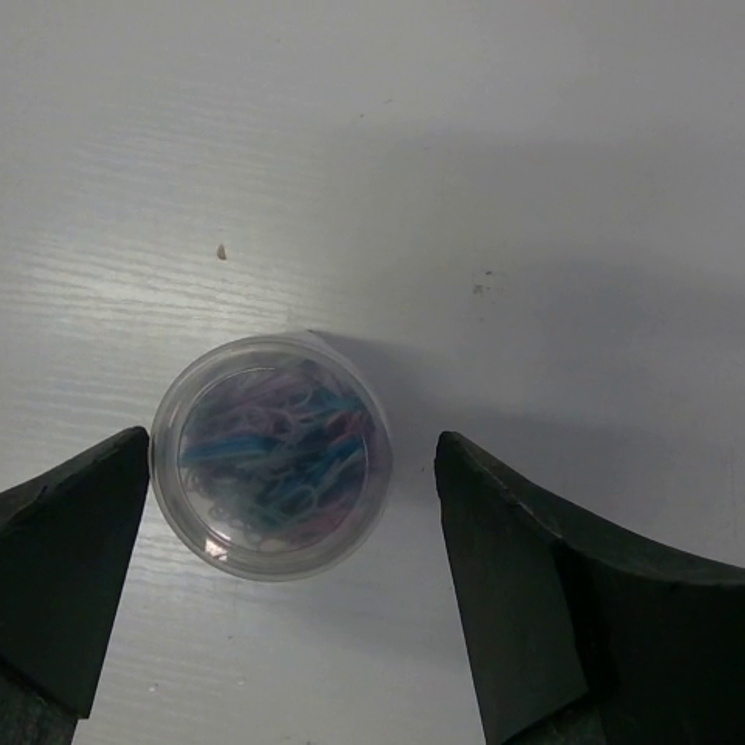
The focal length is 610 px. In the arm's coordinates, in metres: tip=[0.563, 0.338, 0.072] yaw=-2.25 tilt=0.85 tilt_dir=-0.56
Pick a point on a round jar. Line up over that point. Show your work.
Round jar: pixel (272, 455)
Where the gripper would land: (290, 445)
Offset right in the picture ≈ -0.001 m
Offset up in the picture ≈ 0.000 m
Picture right, in the arm's axes = (cos(yaw), sin(yaw)) = (cos(-2.25), sin(-2.25)) = (-0.628, -0.778)
Picture up, in the arm's axes = (-sin(yaw), cos(yaw)) = (0.778, -0.628)
Move = offset right × picture right + offset up × picture up = -0.001 × (-0.628, -0.778) + 0.000 × (0.778, -0.628) = (0.001, 0.001) m
New position = tip + move = (0.563, 0.338) + (0.001, 0.001) = (0.564, 0.339) m
Length of the move = √(0.001² + 0.001²) = 0.001 m
Lined up before the move (within 0.02 m)? 0.001 < 0.02, so yes
